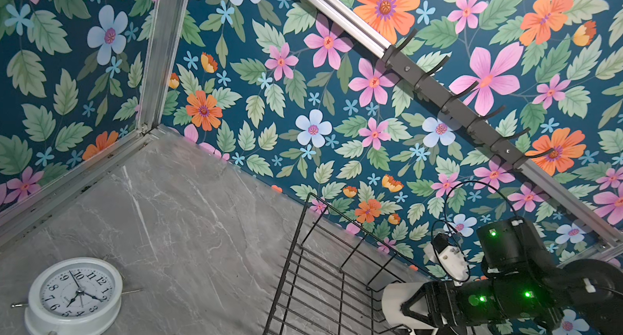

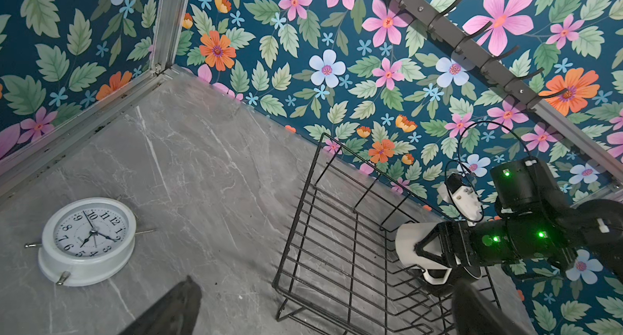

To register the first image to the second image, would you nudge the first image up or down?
Up
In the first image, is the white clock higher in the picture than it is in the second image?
No
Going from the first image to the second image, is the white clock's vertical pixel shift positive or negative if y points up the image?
Positive
